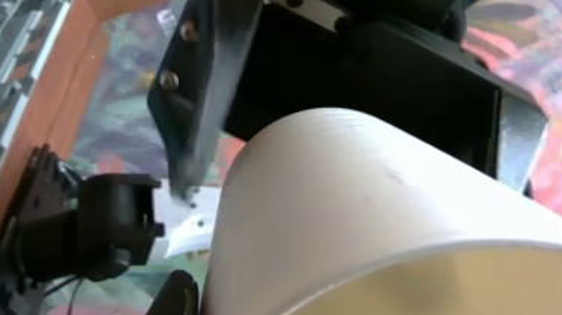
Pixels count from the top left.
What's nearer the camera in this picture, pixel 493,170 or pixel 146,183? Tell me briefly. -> Pixel 493,170.
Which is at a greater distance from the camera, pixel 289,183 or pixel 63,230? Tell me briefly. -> Looks like pixel 63,230.
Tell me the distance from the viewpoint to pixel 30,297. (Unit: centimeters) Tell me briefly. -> Its depth is about 44.0 cm.
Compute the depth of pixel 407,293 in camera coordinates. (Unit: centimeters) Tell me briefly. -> About 12.2 cm.
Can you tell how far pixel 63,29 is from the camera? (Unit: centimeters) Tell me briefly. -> Approximately 71.0 cm.
